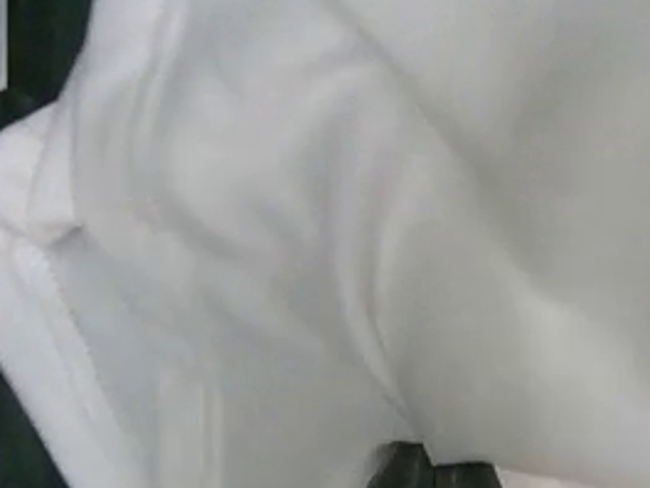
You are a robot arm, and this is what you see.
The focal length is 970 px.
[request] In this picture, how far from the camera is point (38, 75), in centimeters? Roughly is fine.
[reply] 18
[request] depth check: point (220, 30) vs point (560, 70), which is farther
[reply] point (220, 30)
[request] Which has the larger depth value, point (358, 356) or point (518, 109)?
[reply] point (358, 356)
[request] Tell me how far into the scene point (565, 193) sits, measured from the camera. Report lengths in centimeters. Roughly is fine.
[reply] 13
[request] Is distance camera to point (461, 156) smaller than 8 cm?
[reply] No
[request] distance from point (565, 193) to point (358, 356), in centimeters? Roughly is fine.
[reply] 4
